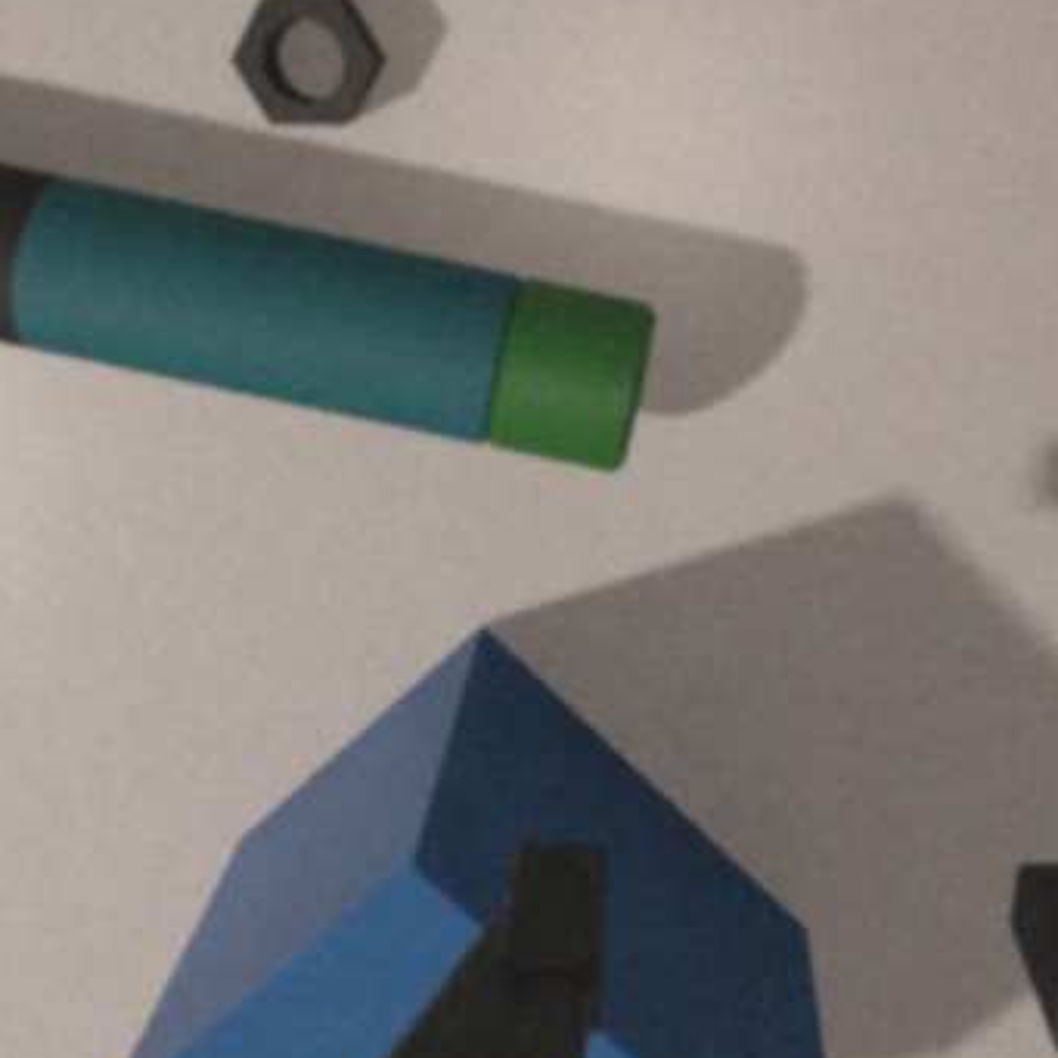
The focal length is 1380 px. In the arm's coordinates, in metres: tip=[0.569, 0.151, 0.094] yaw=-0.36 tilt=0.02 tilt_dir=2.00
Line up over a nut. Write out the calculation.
Nut: at (268, 69)
Where the gripper would land: (770, 627)
Error right in the image ≈ -0.056 m
Error up in the image ≈ 0.062 m
Image right, in the arm's axes = (cos(yaw), sin(yaw)) = (cos(-0.36), sin(-0.36)) = (0.936, -0.352)
Image up, in the arm's axes = (-sin(yaw), cos(yaw)) = (0.352, 0.936)
Move = error right × image right + error up × image up = -0.056 × (0.936, -0.352) + 0.062 × (0.352, 0.936) = (-0.031, 0.078) m
New position = tip + move = (0.569, 0.151) + (-0.031, 0.078) = (0.538, 0.229) m
Distance to move = √((-0.031)² + 0.078²) = 0.084 m
Lined up to begin with (within 0.02 m)? 0.084 ≥ 0.02, so no
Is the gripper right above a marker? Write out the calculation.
Marker: at (141, 280)
Where the gripper would land: (770, 627)
Error right in the image ≈ -0.066 m
Error up in the image ≈ 0.042 m
Image right, in the arm's axes = (cos(yaw), sin(yaw)) = (cos(-0.36), sin(-0.36)) = (0.936, -0.352)
Image up, in the arm's axes = (-sin(yaw), cos(yaw)) = (0.352, 0.936)
Move = error right × image right + error up × image up = -0.066 × (0.936, -0.352) + 0.042 × (0.352, 0.936) = (-0.047, 0.063) m
New position = tip + move = (0.569, 0.151) + (-0.047, 0.063) = (0.522, 0.214) m
Distance to move = √((-0.047)² + 0.063²) = 0.079 m
Lined up (within 0.02 m)? 0.079 ≥ 0.02, so no
